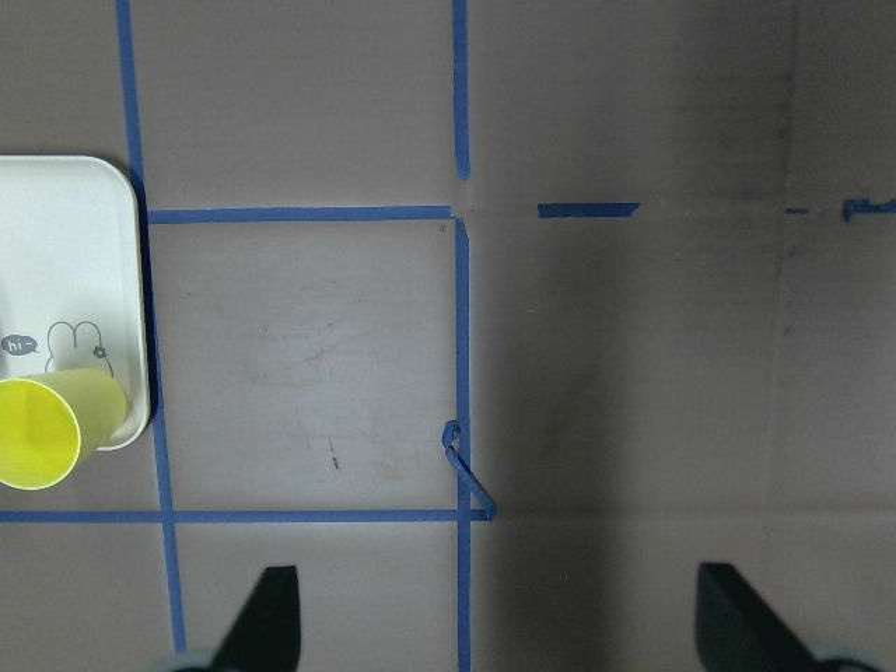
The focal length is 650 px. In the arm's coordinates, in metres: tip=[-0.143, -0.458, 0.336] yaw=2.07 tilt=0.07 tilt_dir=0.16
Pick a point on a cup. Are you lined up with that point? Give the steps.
Cup: pixel (42, 440)
Spot straight below the gripper: (477, 339)
Gap right in the image ≈ -0.319 m
Gap up in the image ≈ -0.067 m
Image right, in the arm's axes = (cos(yaw), sin(yaw)) = (cos(2.07), sin(2.07)) = (-0.479, 0.878)
Image up, in the arm's axes = (-sin(yaw), cos(yaw)) = (-0.878, -0.479)
Move = gap right × image right + gap up × image up = -0.319 × (-0.479, 0.878) + (-0.067) × (-0.878, -0.479) = (0.212, -0.248) m
Target = tip + move = (-0.143, -0.458) + (0.212, -0.248) = (0.069, -0.706) m
Distance to move = √(0.212² + (-0.248)²) = 0.326 m
Lined up (within 0.02 m)? 0.326 ≥ 0.02, so no
